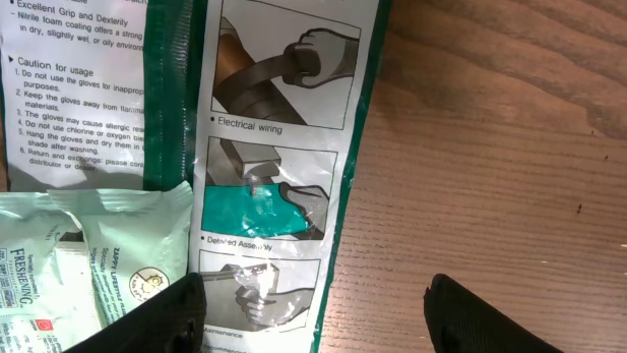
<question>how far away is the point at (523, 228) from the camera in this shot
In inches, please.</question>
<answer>6.4 inches</answer>
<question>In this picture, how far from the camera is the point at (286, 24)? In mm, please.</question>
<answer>114 millimetres</answer>
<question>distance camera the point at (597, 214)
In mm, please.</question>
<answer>164 millimetres</answer>
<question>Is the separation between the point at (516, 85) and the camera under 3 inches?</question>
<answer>No</answer>
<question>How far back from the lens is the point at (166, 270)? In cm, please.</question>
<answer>11.4 centimetres</answer>
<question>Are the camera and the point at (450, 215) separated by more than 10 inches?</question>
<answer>No</answer>
